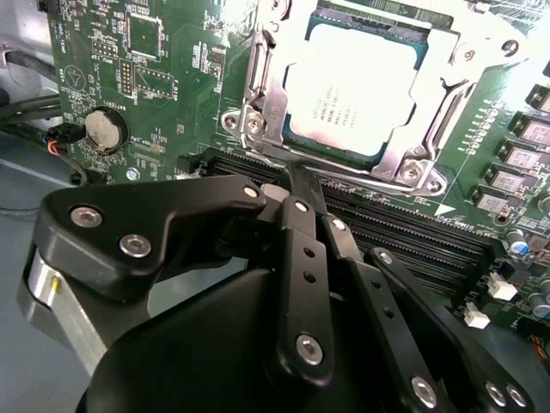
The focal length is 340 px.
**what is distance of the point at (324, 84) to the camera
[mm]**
Roughly 131 millimetres

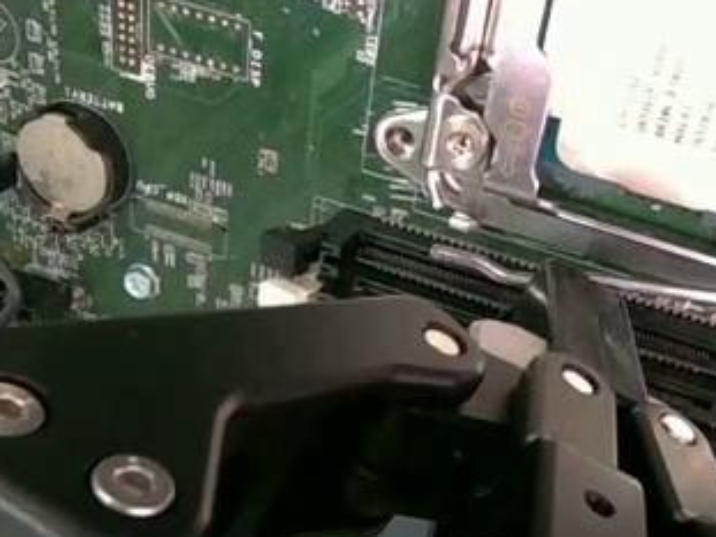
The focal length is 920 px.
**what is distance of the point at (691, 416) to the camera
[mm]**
Roughly 161 millimetres

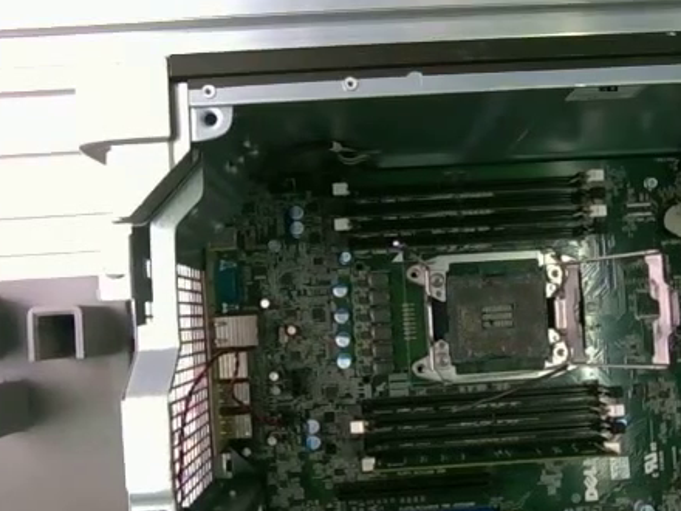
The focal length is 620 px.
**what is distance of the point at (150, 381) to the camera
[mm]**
Roughly 215 millimetres

